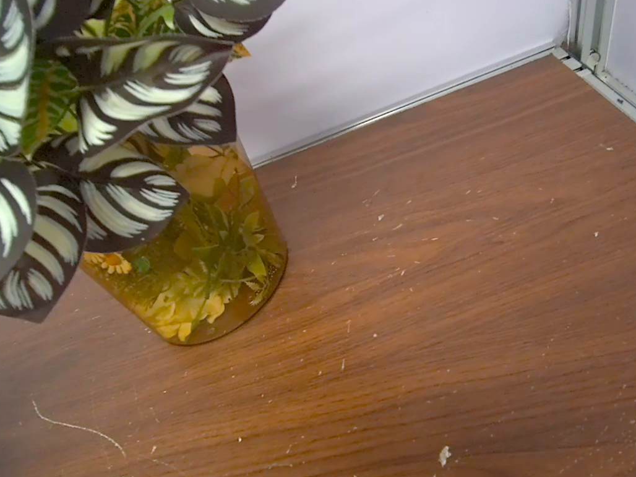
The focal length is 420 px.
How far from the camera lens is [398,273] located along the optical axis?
33.4cm

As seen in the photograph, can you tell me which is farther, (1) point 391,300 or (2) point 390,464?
(1) point 391,300

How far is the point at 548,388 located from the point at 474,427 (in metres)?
0.05

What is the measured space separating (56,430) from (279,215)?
27.7 cm

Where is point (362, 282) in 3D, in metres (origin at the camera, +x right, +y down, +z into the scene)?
(0.038, 0.035, 0.341)

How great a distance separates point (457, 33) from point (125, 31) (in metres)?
0.40

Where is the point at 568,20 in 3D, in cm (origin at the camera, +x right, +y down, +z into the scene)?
(27.8, -22.3, 49.0)

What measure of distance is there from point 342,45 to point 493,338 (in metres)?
0.34

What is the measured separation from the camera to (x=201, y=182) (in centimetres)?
29.2

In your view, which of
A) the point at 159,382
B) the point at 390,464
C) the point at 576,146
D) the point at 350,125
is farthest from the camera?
the point at 350,125

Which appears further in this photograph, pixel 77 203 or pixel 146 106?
pixel 77 203

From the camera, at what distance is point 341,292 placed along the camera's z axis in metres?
0.34

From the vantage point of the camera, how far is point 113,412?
1.103 ft

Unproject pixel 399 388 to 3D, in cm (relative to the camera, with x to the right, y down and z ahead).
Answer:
(5.4, 9.2, 26.3)

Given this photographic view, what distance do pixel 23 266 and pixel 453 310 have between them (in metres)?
0.25

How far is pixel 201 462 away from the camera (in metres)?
0.28

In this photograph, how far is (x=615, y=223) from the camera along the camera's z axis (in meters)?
0.30

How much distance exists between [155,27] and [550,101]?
381mm

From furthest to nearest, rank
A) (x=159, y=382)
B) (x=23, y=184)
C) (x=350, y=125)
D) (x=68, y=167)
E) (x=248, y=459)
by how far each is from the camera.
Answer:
(x=350, y=125), (x=159, y=382), (x=248, y=459), (x=68, y=167), (x=23, y=184)

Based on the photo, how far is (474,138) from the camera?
426mm

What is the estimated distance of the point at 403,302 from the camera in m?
0.31

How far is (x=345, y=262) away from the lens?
0.37 meters

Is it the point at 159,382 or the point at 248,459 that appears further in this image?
the point at 159,382
